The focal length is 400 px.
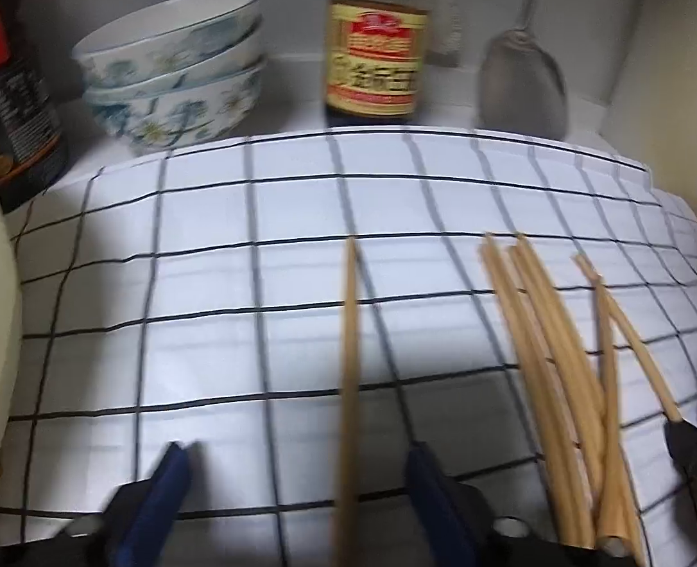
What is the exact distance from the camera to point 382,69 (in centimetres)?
22.4

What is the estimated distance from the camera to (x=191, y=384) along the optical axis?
12.8 cm

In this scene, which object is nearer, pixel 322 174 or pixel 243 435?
pixel 243 435

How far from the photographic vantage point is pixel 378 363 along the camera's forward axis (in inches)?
5.68

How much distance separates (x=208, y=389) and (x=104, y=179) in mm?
149

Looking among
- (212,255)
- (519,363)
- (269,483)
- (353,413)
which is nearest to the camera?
(269,483)

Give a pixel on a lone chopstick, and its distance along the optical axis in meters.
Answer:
[349, 433], 0.124 meters

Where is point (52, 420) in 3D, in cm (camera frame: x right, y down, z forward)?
(-11.0, 4.7, 11.0)

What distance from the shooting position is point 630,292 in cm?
19.5

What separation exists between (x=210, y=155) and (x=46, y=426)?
0.160 metres

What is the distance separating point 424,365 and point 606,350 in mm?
99

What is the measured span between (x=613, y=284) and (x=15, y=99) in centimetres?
38.1

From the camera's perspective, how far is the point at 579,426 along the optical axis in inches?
5.17

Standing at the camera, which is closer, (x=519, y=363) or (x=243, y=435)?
(x=243, y=435)

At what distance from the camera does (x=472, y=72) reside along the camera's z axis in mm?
323

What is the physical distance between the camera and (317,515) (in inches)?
4.10

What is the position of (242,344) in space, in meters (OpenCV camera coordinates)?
(-0.040, 0.023, 0.143)

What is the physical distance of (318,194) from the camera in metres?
0.199
